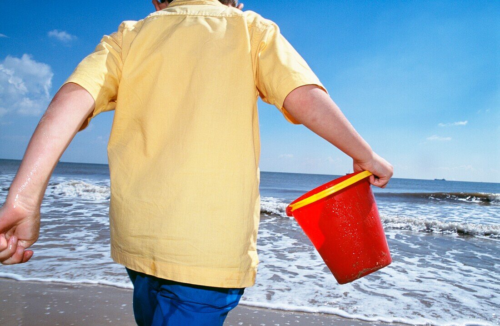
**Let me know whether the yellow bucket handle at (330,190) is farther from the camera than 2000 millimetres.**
no

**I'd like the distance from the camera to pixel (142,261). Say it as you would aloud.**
seven hundred five millimetres

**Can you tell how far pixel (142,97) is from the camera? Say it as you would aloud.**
seven hundred forty-four millimetres

